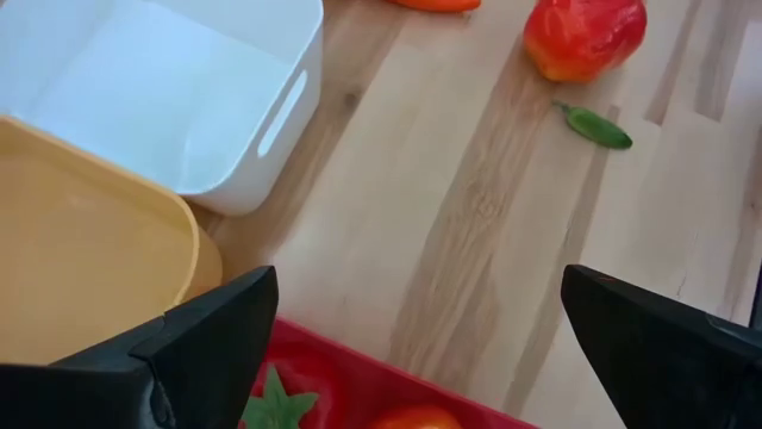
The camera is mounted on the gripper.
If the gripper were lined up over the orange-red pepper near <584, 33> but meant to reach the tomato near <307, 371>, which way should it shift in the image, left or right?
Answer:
left
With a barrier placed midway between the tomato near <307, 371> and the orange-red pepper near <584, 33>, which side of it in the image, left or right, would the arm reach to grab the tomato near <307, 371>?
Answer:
left
